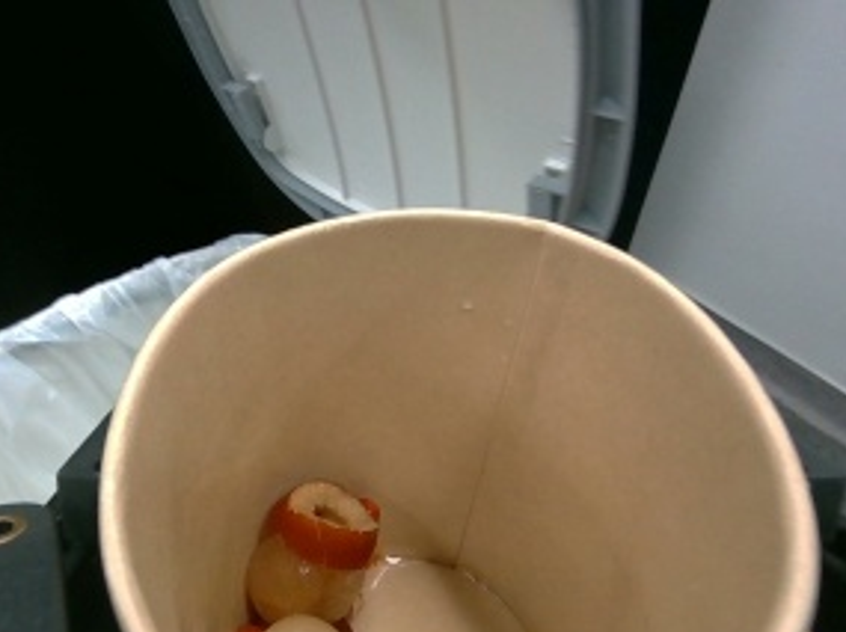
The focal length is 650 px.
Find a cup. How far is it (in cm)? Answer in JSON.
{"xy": [559, 402], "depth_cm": 11.0}
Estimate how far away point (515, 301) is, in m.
0.106
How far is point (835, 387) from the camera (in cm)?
137.1
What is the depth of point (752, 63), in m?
1.311
